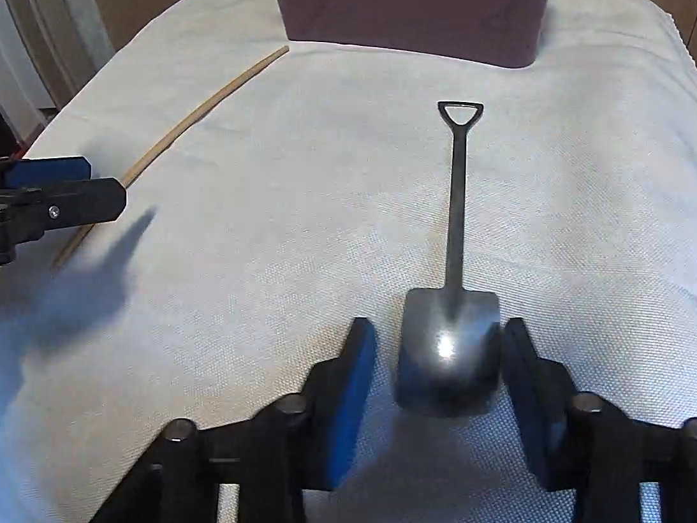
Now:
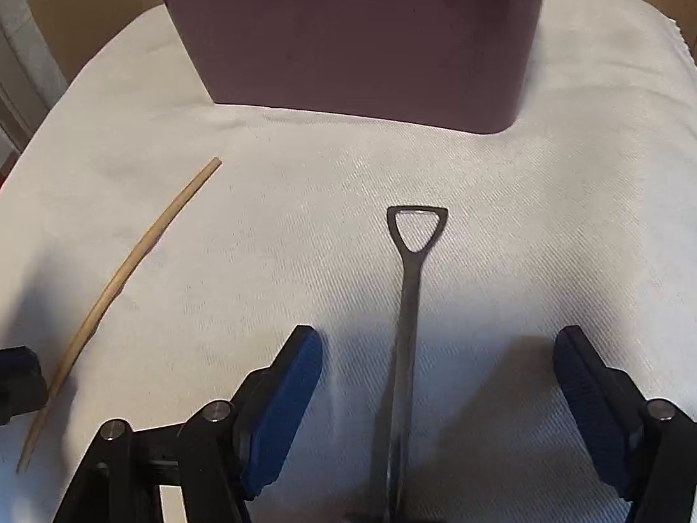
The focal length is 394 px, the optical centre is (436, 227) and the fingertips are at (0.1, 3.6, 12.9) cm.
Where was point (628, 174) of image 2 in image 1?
[622, 93]
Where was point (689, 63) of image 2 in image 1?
[677, 40]
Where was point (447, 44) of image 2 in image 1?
out of view
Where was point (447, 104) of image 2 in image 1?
[480, 42]
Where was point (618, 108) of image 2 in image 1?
[615, 56]
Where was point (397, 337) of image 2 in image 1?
[448, 175]
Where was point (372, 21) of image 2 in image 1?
out of view
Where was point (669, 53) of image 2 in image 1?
[659, 29]
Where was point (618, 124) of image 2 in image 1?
[615, 64]
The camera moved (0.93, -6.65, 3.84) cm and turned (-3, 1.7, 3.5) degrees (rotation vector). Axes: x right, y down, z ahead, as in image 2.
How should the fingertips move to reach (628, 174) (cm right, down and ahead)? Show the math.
Same point in image 1: (622, 93)
Lens distortion: too large to triangulate
Estimated depth ≈ 15.1 cm
Right of the camera ≈ 8.1 cm
Down from the camera ≈ -2.2 cm
Offset = (right, down, depth) - fingertips = (8.1, -2.2, 15.1) - (0.1, 3.6, 12.9) = (8.0, -5.8, 2.2) cm
Between the fingers? no
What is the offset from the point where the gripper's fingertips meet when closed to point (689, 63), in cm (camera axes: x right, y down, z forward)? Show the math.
Same point in image 1: (677, 40)
Lens distortion: too large to triangulate
Estimated depth ≈ 21.0 cm
Right of the camera ≈ 17.2 cm
Down from the camera ≈ -11.2 cm
Offset = (right, down, depth) - fingertips = (17.2, -11.2, 21.0) - (0.1, 3.6, 12.9) = (17.1, -14.8, 8.1) cm
Between the fingers? no
